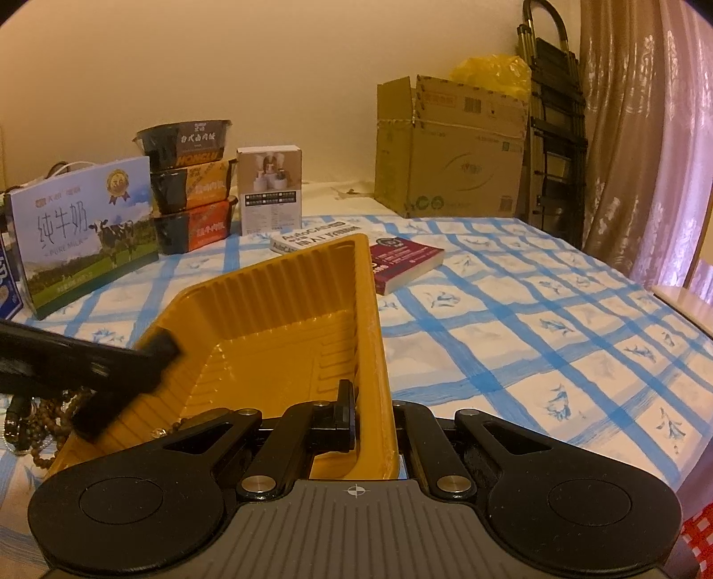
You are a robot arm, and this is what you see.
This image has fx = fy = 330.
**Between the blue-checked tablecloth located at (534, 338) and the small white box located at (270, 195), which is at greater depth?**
the small white box

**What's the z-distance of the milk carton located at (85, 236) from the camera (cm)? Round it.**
38 centimetres

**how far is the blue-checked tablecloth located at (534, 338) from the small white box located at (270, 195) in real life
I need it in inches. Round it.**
22 inches

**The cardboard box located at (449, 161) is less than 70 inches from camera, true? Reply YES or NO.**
YES

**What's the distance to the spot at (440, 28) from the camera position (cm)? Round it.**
101 centimetres

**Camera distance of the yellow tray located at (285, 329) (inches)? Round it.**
11 inches

